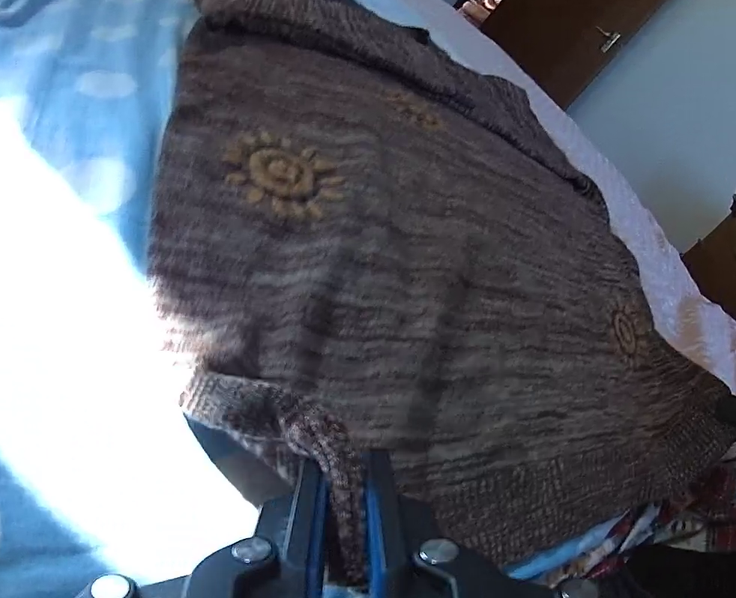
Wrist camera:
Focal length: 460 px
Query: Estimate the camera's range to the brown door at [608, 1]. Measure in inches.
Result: Somewhere near 77 inches.
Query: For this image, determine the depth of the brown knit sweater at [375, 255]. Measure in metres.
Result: Looks like 0.18 metres.
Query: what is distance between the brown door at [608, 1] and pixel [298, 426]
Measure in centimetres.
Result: Best guess: 289 centimetres.
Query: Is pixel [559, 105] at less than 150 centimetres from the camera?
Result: no
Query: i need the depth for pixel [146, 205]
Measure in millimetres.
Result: Around 147 millimetres.
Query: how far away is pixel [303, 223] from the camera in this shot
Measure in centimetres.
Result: 18 centimetres or so.
